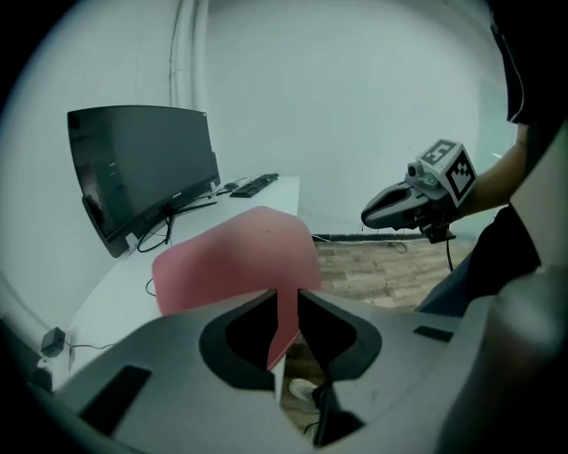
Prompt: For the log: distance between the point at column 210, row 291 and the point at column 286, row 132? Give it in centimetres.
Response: 106.7 centimetres

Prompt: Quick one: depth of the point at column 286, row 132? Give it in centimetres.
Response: 88.4 centimetres

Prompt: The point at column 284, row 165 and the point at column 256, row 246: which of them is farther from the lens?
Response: the point at column 284, row 165

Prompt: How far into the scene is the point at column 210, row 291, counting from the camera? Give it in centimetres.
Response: 22.3 centimetres

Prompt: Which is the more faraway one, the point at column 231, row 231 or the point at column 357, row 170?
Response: the point at column 357, row 170

